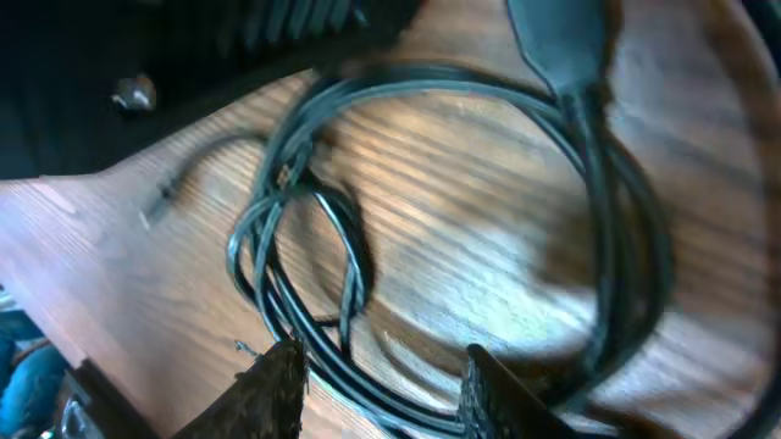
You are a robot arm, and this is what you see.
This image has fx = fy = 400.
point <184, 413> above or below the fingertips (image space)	Below.
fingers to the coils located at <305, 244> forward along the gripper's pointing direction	0.066 m.
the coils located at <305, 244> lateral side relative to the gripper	Left.
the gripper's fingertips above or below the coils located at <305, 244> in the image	Below.
